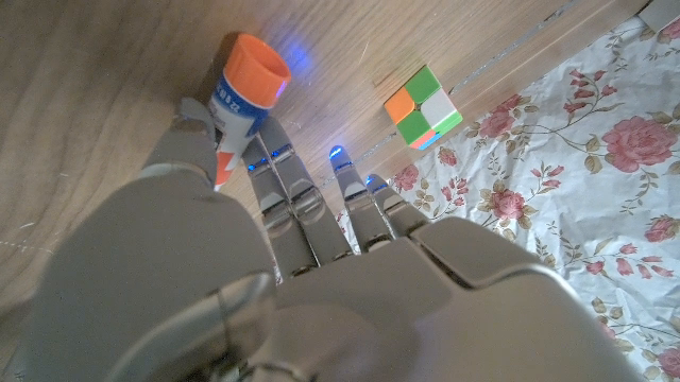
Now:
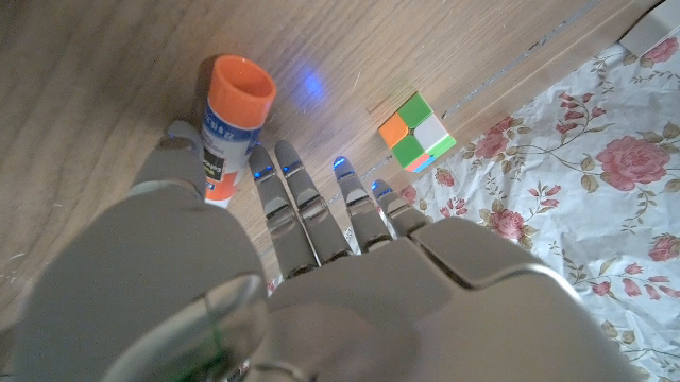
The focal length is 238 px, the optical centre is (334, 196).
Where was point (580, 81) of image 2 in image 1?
[593, 57]
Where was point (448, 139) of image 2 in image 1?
[455, 115]
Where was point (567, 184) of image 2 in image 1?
[571, 164]
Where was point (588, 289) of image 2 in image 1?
[582, 267]
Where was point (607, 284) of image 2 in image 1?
[600, 263]
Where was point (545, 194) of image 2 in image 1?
[547, 175]
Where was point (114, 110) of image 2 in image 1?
[117, 77]
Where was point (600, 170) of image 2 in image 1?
[605, 151]
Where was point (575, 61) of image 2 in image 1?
[590, 35]
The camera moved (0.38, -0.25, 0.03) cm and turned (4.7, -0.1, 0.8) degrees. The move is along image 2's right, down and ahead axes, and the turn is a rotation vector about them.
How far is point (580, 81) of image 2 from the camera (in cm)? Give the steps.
Match in image 1: (593, 57)
Lens distortion: small, but non-square pixels can throw off triangulation
Estimated depth ≈ 45.7 cm
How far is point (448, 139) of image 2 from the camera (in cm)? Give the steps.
Match in image 1: (455, 115)
Lens distortion: small
Without the rotation = (455, 115) rotated by (-4.7, 0.1, -0.8) degrees = (452, 135)
Disparity in x = 452 - 448 = 4 px, too small to triangulate
Estimated depth ≈ 22.1 cm
